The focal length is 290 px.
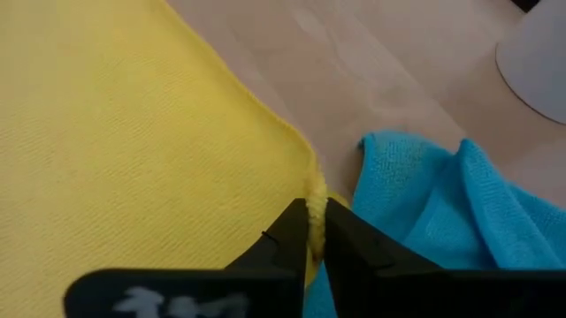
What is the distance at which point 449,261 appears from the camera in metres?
0.135

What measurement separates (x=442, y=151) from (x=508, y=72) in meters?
0.111

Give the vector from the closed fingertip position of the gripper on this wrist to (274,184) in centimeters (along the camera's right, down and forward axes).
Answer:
(-1.5, -0.6, 3.5)

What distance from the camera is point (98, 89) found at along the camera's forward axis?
15.4cm

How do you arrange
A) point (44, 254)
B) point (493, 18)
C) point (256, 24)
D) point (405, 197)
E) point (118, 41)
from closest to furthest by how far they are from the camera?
point (44, 254), point (405, 197), point (118, 41), point (256, 24), point (493, 18)

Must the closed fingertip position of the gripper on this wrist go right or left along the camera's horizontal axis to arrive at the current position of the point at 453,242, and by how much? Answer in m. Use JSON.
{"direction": "right", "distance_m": 0.071}

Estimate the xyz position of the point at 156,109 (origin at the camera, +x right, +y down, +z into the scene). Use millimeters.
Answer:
(-69, -27, 155)

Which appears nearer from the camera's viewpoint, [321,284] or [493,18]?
[321,284]

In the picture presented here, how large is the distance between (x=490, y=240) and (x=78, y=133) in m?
0.208

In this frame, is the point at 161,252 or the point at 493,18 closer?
the point at 161,252

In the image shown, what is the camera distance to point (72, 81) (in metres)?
0.153

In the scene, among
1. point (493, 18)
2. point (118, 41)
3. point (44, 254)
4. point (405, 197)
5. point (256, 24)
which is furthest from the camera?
point (493, 18)

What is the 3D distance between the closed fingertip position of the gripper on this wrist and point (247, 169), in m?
0.050

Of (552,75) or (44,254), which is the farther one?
(552,75)

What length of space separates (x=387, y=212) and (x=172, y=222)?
0.104 m

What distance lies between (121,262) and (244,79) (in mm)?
115

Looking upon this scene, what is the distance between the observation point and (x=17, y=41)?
157 mm

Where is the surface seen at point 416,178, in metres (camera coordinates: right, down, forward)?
(0.071, 0.010, 0.153)

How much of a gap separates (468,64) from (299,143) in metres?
0.164

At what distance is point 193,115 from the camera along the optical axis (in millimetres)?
157

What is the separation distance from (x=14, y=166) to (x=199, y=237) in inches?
3.56

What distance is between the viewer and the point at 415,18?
0.757ft

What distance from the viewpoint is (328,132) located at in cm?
16.9

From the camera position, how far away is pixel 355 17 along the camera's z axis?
21.8cm

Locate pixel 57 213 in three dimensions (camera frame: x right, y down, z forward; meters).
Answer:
(-0.100, 0.024, 0.125)

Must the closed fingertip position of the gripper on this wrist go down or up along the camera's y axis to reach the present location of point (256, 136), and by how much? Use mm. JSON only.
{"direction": "up", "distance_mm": 31}

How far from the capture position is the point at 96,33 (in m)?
0.169
